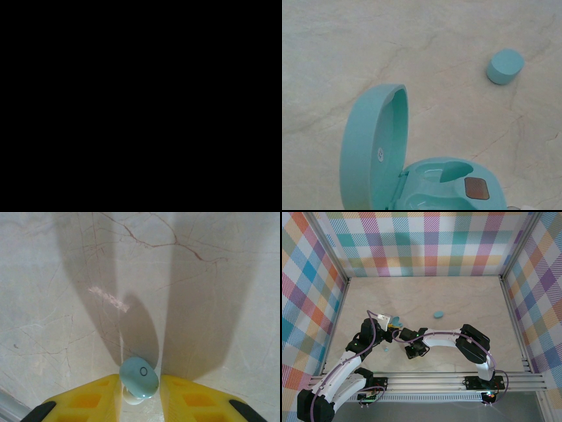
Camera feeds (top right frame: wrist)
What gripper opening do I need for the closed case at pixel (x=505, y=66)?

Just about 1.6 in.

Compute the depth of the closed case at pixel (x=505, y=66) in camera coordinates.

Close to 13.6 in.

